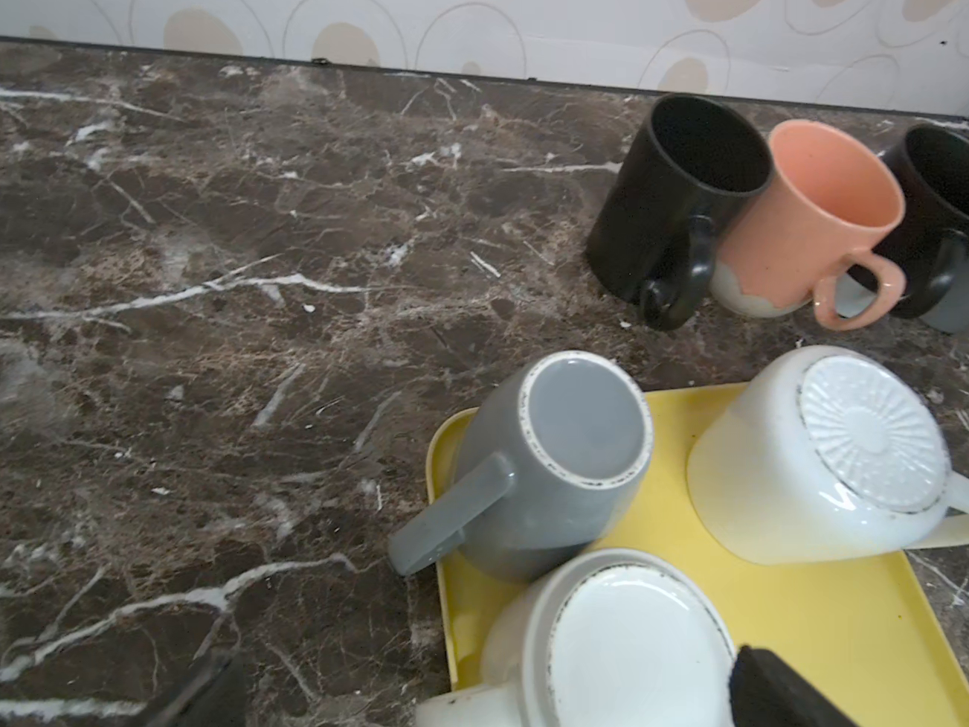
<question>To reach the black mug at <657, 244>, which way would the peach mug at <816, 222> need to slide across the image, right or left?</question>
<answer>left</answer>
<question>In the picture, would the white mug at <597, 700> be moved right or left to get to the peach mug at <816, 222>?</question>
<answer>right</answer>
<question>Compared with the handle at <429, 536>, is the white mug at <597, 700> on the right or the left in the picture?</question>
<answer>right</answer>
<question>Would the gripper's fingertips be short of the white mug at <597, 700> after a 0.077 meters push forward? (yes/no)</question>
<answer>No</answer>
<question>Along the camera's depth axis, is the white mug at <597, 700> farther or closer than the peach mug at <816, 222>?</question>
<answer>closer</answer>
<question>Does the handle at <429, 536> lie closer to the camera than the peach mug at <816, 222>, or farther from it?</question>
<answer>closer</answer>
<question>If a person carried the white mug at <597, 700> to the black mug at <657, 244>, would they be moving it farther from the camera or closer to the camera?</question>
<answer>farther</answer>
